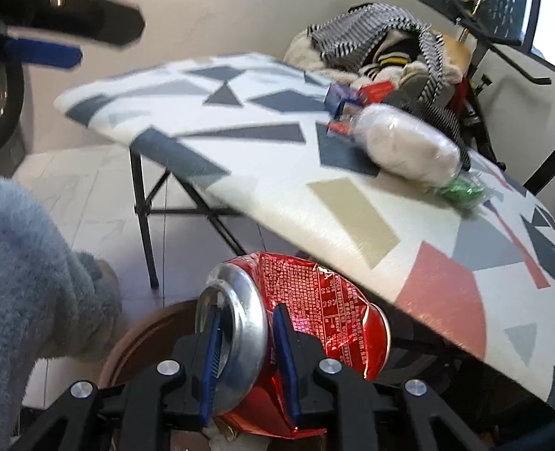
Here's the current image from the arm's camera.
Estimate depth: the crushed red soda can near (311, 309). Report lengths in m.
Depth: 0.130m.
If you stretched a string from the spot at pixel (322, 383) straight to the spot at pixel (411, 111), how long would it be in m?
Approximately 0.343m.
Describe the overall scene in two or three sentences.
A black gripper holds a shiny, crumpled red and silver object above a brown round container on a tiled floor. Beside it stands a surface with a pale cover in a geometric pattern, held up by dark metal legs. A crumpled clear plastic bottle and other clutter lie on top of it.
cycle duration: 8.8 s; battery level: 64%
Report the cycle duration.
8.8 s
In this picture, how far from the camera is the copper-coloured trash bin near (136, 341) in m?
Roughly 0.245m from the viewpoint.
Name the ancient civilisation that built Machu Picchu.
The Inca
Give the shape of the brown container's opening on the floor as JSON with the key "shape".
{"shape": "round"}
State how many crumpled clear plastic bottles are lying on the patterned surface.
One bottle
